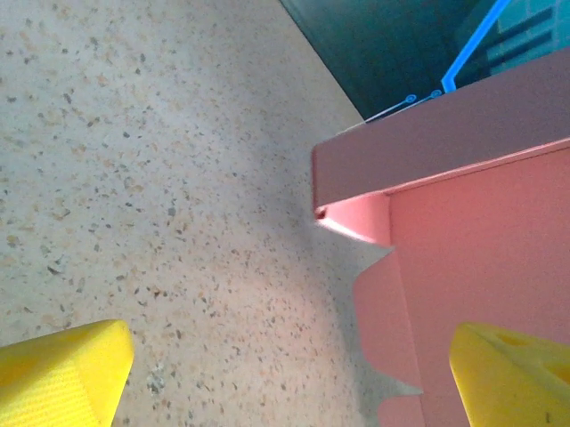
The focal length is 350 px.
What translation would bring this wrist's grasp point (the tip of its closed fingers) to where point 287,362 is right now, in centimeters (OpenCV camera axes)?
(0.0, 5.1, 10.3)

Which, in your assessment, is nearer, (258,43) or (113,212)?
(113,212)

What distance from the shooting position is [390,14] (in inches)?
18.10

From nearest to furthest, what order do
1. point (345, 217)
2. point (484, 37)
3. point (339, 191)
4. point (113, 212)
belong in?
1. point (113, 212)
2. point (339, 191)
3. point (345, 217)
4. point (484, 37)

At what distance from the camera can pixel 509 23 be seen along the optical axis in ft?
1.61

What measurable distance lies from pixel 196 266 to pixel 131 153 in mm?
58

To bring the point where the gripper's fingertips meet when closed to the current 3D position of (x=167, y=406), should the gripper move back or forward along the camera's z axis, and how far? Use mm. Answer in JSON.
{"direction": "forward", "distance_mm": 33}

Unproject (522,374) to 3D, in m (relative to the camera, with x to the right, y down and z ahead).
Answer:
(0.046, 0.031, 0.066)

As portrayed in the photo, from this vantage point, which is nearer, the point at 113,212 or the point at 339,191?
the point at 113,212

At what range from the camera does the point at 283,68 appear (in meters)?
0.35

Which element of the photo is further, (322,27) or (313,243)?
(322,27)

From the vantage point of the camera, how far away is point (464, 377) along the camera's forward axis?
3.42 inches

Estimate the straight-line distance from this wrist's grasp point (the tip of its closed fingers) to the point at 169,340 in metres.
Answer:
0.07

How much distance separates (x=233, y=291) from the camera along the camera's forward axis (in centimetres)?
17.8

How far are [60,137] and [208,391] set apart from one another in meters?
0.12

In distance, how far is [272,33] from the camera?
0.36m

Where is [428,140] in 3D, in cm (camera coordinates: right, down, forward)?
(6.2, -3.1, 14.9)

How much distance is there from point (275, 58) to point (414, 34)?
26.1cm

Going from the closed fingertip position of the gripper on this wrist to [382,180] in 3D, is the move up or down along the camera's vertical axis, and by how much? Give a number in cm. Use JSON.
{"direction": "up", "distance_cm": 4.9}

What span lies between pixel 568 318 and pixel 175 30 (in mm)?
279

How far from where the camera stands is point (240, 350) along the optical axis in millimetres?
168

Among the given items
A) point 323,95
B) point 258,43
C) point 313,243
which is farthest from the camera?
point 323,95

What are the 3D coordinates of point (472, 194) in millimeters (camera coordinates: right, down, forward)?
(120, -12, 220)

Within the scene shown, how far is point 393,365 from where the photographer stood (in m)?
0.25

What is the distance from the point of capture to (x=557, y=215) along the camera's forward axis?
0.19 metres

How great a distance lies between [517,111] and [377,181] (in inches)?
2.33

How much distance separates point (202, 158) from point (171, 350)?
4.00 inches
